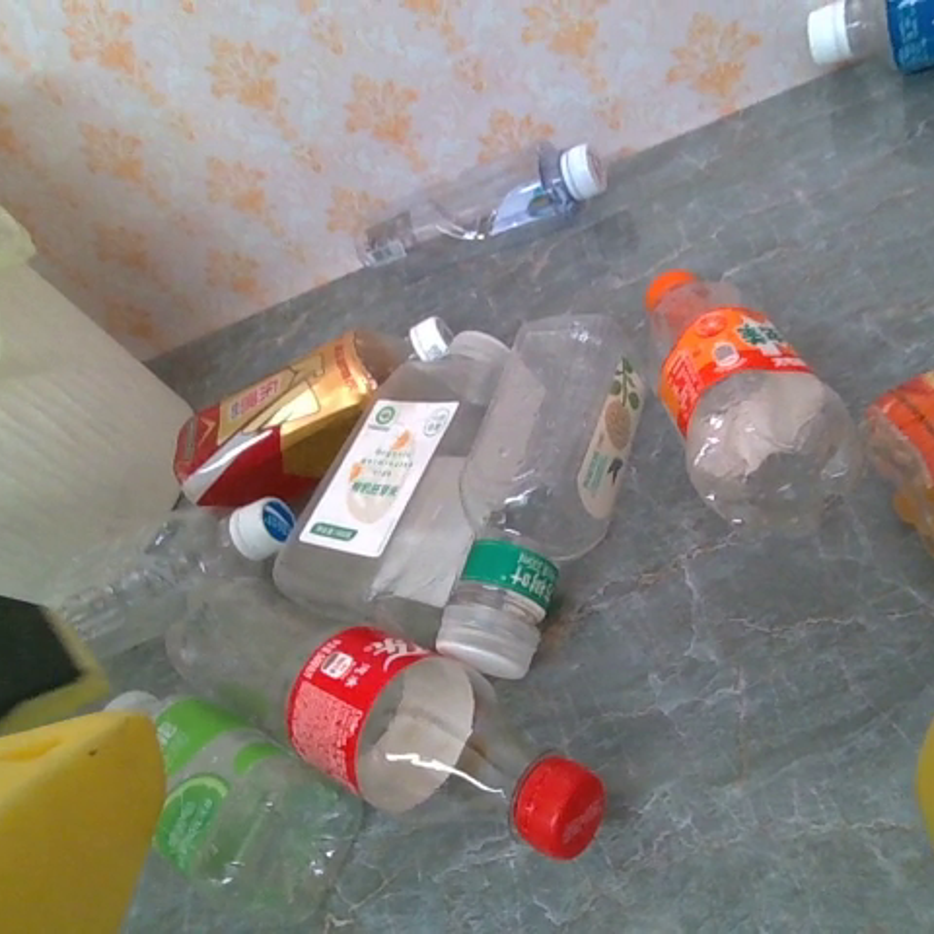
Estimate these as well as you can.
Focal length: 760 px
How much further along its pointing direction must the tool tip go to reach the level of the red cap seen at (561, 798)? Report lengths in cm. 10.3 cm
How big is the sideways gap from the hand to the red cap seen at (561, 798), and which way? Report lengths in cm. Right 0.7 cm
